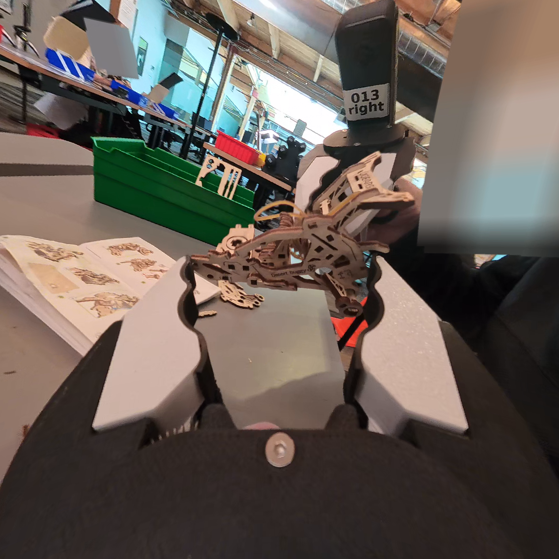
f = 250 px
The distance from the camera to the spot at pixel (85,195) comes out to 44.4 cm.
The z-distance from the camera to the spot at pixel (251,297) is 37.7 cm.
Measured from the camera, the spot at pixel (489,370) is 27.0 cm away.
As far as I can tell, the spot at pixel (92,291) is 24.1 cm from the camera.
